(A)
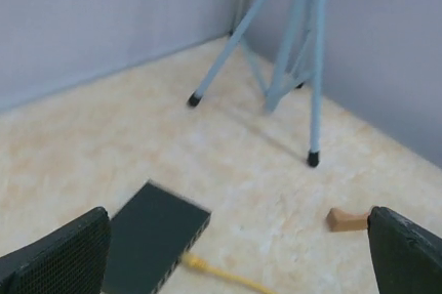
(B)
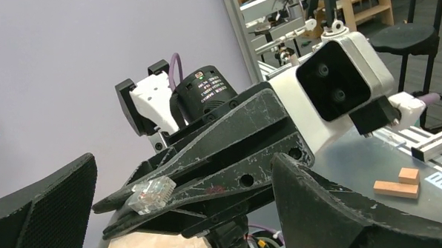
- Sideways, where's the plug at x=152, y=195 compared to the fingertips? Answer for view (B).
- Roughly 0.5 inches to the left.
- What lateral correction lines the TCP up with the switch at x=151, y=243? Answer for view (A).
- Maybe 4.2 inches to the left.
